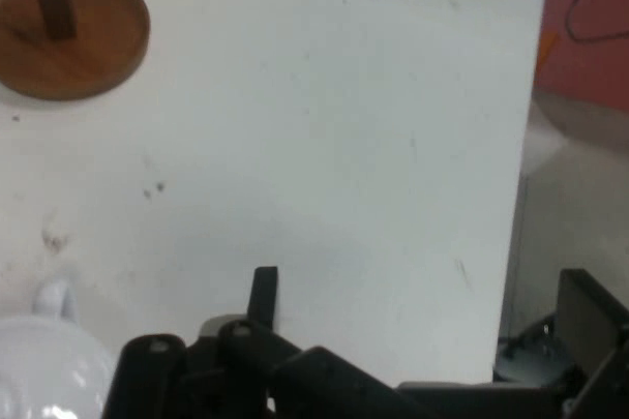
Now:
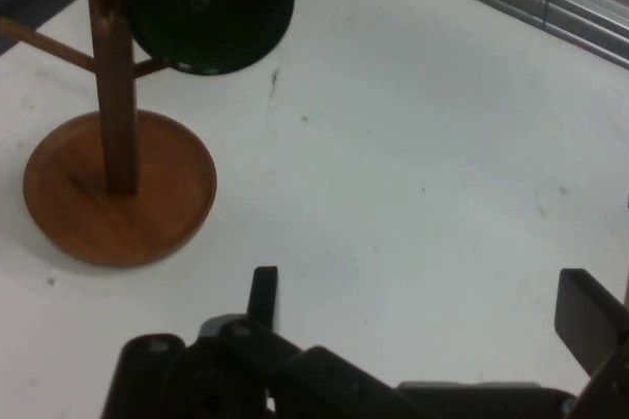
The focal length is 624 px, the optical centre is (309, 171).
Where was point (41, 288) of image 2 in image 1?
[8, 124]
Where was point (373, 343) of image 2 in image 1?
[315, 127]
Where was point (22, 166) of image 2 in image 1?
out of view
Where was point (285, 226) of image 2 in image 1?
[221, 47]
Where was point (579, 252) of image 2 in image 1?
[491, 30]
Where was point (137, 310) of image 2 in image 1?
[99, 130]
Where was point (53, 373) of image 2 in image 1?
[35, 187]
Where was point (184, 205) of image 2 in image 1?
[124, 40]
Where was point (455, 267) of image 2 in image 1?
[381, 58]
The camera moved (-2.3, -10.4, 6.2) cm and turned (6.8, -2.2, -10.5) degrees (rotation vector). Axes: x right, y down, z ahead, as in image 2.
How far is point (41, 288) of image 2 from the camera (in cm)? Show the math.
In image 1: (8, 124)
Lens distortion: small
Corrected for the turn = (8, 124) rotated by (-6.8, 2.2, 10.5) degrees = (45, 147)
Shift in y = 147 − 288 = -141 px
Pixels from centre = 147 − 171 = -24 px
Depth = (focal length × move down − pixels from centre × move ahead) ÷ shift = (624 × (-10.4) − (-24) × 6.2) ÷ (-141) = (-6489.6 − (-148.8)) ÷ (-141) = -6340.8 ÷ (-141) = 45.0 cm
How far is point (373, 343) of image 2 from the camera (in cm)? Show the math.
In image 1: (315, 127)
Lens distortion: small
Corrected for the turn = (315, 127) rotated by (-6.8, 2.2, 10.5) degrees = (340, 205)
Shift in y = 205 − 343 = -138 px
Pixels from centre = 205 − 171 = 34 px
Depth = (focal length × move down − pixels from centre × move ahead) ÷ shift = (624 × (-10.4) − 34 × 6.2) ÷ (-138) = (-6489.6 − 210.8) ÷ (-138) = -6700.4 ÷ (-138) = 48.6 cm
